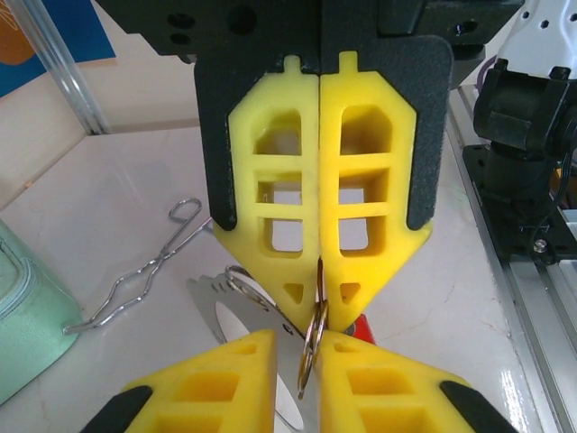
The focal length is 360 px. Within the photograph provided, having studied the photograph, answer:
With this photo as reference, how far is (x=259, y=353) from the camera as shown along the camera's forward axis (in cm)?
7.8

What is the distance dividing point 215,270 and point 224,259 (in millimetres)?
17

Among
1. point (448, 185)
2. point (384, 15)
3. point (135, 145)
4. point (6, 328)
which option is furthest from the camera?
point (135, 145)

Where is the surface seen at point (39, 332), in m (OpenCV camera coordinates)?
(-0.224, 0.104, 0.315)

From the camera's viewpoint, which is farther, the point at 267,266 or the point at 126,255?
the point at 126,255

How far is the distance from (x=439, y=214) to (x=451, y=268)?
3.11 inches

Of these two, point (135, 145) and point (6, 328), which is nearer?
point (6, 328)

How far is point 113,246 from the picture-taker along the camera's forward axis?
0.456m

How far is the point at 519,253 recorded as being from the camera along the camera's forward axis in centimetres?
33.5

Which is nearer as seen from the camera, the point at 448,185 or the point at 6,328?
the point at 6,328

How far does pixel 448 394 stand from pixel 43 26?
87.4cm

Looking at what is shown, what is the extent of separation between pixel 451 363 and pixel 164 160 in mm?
520

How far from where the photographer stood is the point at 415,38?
0.219 ft

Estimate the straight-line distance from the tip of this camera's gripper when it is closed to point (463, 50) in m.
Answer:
0.099

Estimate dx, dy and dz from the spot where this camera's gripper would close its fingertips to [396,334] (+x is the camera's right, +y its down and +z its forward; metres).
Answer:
(0.090, 0.067, 0.210)

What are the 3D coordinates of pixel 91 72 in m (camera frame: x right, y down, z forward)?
(-0.412, -0.299, 0.732)

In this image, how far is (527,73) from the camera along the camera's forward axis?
0.297 metres

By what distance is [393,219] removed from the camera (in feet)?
0.256

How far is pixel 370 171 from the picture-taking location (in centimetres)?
7.7

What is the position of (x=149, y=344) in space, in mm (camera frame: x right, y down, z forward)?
(-134, 123, 338)

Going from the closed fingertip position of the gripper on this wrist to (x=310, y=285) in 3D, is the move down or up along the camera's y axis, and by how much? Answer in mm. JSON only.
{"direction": "up", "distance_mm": 18}

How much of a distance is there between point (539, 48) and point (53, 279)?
1.669 feet

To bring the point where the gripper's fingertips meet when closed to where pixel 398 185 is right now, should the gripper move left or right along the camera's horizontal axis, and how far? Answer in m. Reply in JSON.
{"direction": "right", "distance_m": 0.022}

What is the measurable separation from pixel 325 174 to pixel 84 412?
1.104 feet

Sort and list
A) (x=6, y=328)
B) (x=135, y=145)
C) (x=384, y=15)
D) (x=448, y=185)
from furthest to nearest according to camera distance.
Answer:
(x=135, y=145) → (x=448, y=185) → (x=6, y=328) → (x=384, y=15)

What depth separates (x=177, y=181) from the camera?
1.795 feet

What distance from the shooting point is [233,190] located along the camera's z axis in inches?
3.09
